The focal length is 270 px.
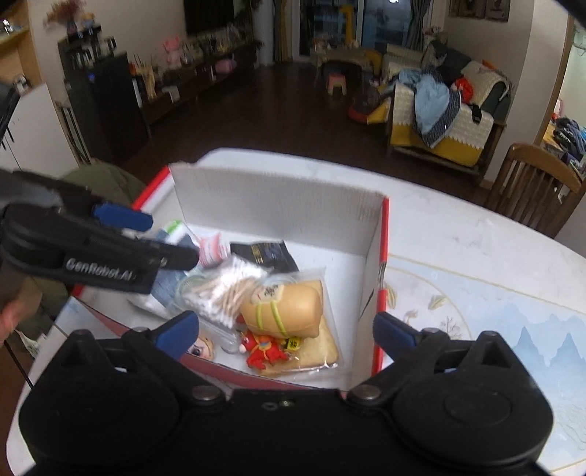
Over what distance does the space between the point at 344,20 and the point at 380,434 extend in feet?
16.076

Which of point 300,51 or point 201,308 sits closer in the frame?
point 201,308

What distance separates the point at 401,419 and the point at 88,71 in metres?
2.243

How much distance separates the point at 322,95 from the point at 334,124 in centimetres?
81.2

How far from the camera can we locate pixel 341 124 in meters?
2.185

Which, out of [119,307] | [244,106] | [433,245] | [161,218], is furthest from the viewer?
[244,106]

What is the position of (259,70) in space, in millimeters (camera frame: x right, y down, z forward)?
(-420, -2738, 3485)

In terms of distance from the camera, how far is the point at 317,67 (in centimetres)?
261.3

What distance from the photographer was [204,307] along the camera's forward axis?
0.260 metres

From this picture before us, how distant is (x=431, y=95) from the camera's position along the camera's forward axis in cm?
126.0

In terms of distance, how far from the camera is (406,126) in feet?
5.060

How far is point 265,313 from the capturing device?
22.5 cm

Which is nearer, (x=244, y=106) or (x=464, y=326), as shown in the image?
(x=464, y=326)

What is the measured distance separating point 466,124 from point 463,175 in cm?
48.8

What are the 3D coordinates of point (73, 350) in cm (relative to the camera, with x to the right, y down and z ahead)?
(-7.1, 3.3, 6.5)

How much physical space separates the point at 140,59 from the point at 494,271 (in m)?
3.032

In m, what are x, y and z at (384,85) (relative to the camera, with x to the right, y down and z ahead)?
(0.853, -1.459, 1.989)

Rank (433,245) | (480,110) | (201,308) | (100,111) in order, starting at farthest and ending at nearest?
(100,111), (480,110), (433,245), (201,308)

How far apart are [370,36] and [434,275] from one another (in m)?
4.691

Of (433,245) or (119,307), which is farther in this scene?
(433,245)

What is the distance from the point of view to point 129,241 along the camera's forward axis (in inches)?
5.04

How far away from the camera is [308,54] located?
3.754 m

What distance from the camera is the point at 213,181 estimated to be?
0.332m
